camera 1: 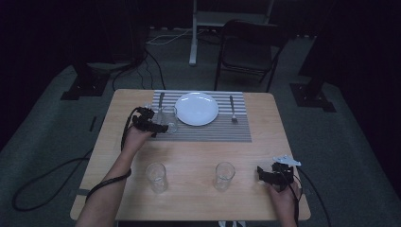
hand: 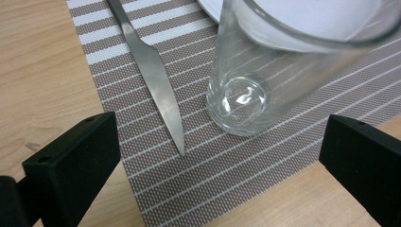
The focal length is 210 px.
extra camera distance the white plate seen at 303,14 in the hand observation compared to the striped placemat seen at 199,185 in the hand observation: 59 millimetres
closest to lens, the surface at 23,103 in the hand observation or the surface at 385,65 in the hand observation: the surface at 23,103 in the hand observation
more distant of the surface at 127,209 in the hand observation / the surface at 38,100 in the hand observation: the surface at 38,100 in the hand observation
